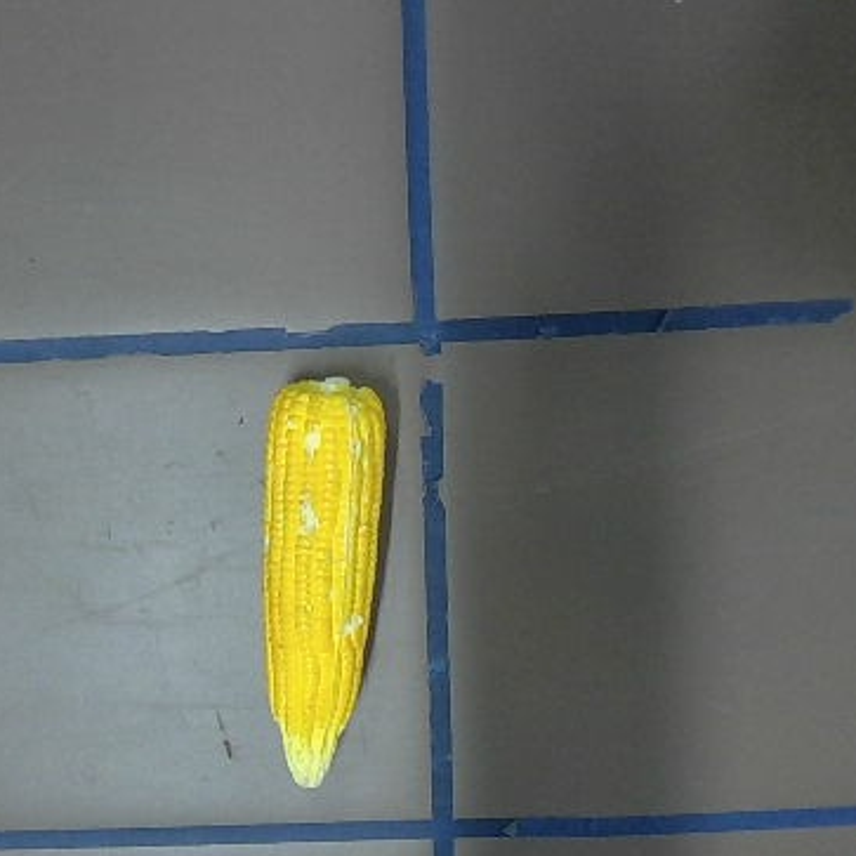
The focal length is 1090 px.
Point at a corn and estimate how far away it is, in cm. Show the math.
Pixel: (328, 430)
Edges: (308, 786), (329, 381)
Apparent size = sqrt((329 - 308)^2 + (786 - 381)^2) = 406 px
True size: about 18.1 cm
Depth = focal length * true size / apparent size = 1090 * 18.1 / 406 = 48.6 cm
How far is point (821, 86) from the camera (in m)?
0.454
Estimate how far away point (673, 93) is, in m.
0.456
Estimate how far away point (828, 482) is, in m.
0.486
